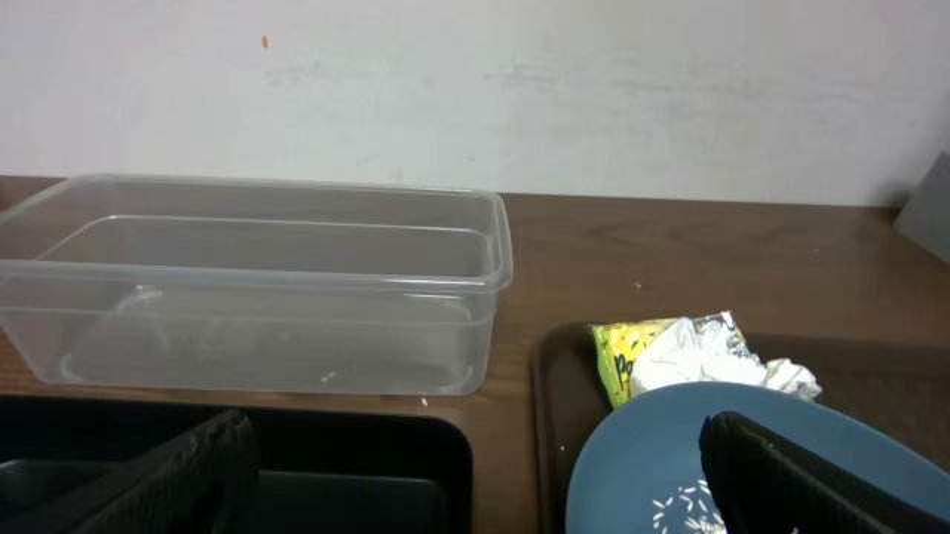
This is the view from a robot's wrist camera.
**Question:** Distance between end-effector fingertips and the large blue bowl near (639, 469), in centimeters? Return JSON.
**Answer:** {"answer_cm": 19.8}

